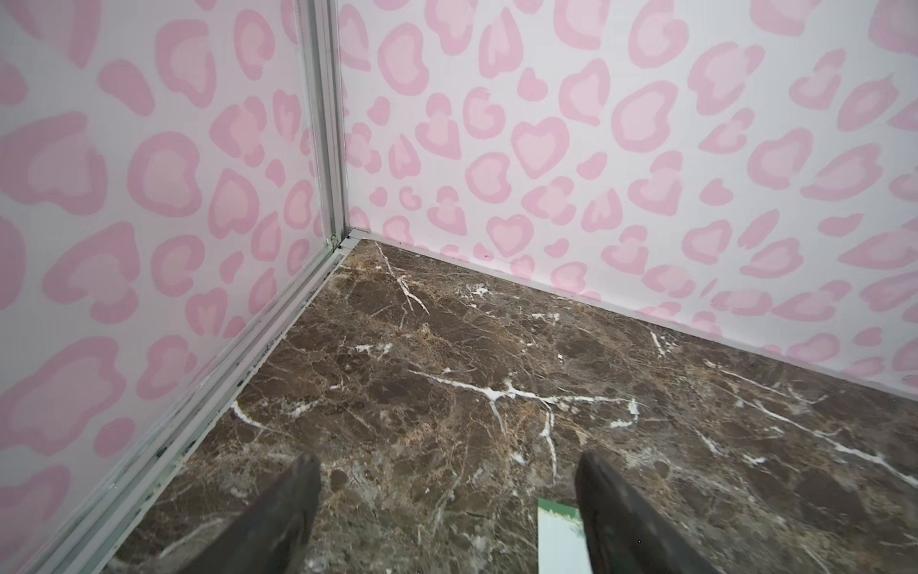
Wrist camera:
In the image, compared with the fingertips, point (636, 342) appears higher.
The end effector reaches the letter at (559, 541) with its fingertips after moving 10.1 cm right, 22.4 cm down and 9.5 cm forward.
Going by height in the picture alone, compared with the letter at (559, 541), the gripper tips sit higher.
